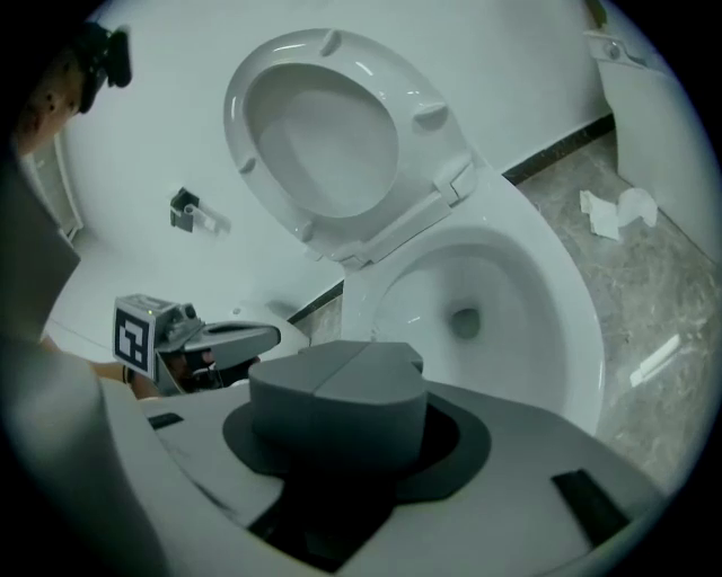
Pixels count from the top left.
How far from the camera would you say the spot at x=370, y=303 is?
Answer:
0.332 metres
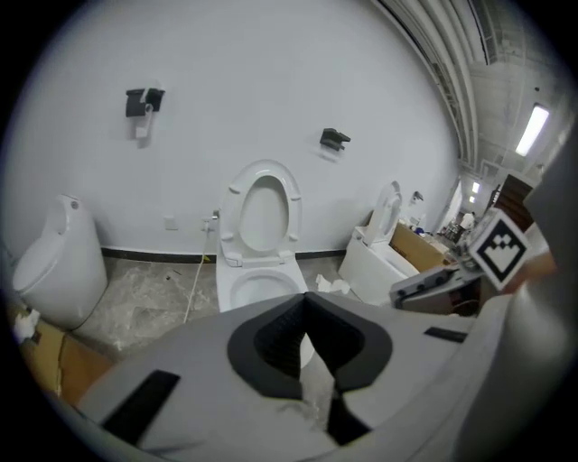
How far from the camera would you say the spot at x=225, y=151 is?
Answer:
0.621 metres
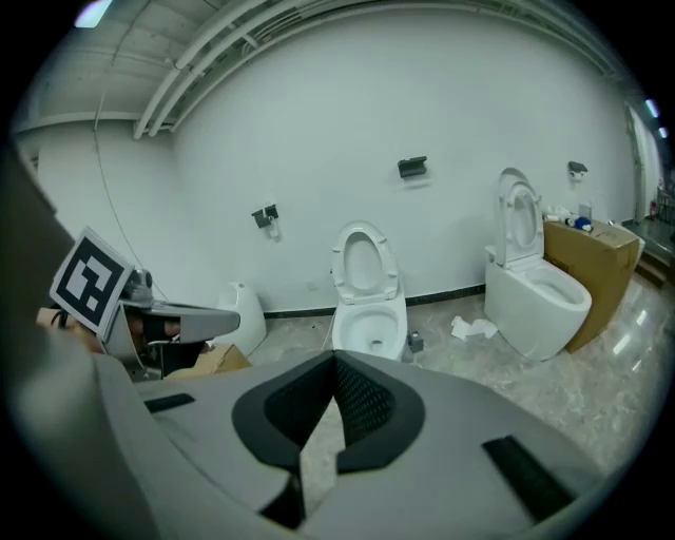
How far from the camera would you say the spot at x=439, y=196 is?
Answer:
0.896 metres
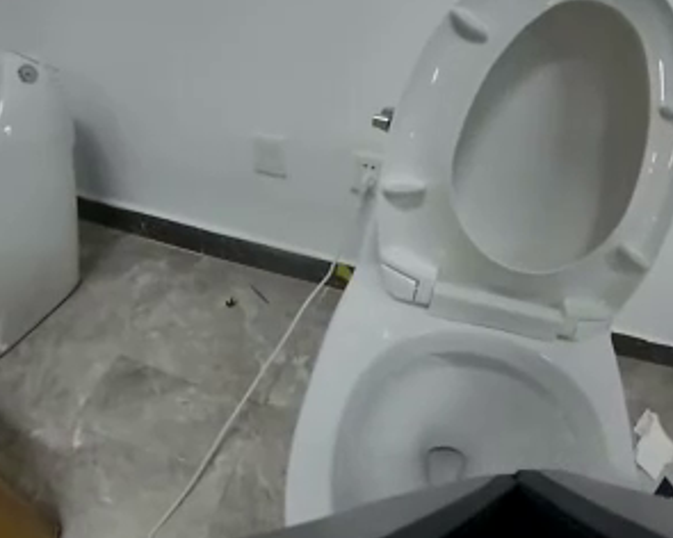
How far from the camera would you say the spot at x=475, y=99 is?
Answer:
0.318 metres
